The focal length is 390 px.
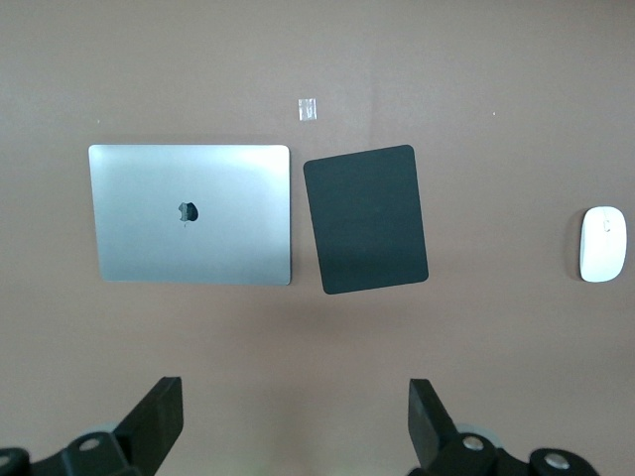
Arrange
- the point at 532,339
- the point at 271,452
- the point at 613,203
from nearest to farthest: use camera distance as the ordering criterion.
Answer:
the point at 613,203
the point at 532,339
the point at 271,452

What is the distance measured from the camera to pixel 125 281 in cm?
60.8

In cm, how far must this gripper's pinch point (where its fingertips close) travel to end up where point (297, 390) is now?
50.5

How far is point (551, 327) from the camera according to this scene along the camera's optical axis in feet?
1.939

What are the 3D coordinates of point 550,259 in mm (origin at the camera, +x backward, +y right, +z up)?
(-571, 344, -25)

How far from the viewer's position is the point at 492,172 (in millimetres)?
552

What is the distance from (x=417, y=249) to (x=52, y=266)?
0.582 meters

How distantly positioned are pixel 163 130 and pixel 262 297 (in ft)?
0.956

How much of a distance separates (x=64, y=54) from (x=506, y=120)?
25.20 inches

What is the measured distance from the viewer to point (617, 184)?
1.790ft

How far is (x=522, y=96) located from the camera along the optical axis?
0.530 metres

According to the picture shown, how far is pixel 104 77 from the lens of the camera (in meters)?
0.555

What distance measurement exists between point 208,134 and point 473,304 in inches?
18.71

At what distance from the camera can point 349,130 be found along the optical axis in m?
0.551

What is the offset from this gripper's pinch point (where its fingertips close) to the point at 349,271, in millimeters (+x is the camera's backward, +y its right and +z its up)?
(-426, 55, 18)

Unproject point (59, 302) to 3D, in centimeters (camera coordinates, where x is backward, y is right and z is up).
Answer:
(-62.9, -43.2, -10.0)

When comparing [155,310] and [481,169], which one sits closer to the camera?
[481,169]

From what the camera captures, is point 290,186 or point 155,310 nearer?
point 290,186

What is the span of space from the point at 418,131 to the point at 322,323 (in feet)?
1.062

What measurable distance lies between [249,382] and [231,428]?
0.097 m

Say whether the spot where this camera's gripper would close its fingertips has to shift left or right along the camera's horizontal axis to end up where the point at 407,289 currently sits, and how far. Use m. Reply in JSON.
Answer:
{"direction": "right", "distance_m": 0.144}

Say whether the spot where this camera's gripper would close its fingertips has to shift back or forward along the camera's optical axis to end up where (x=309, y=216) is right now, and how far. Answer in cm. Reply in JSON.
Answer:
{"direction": "forward", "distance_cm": 41.4}

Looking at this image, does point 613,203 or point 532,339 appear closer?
point 613,203

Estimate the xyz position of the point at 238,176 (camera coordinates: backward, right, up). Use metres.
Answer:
(-0.563, -0.120, 0.097)

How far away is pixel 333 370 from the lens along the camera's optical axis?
624mm

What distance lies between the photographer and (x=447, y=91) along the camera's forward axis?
0.534m

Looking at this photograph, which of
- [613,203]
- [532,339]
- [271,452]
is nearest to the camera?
[613,203]
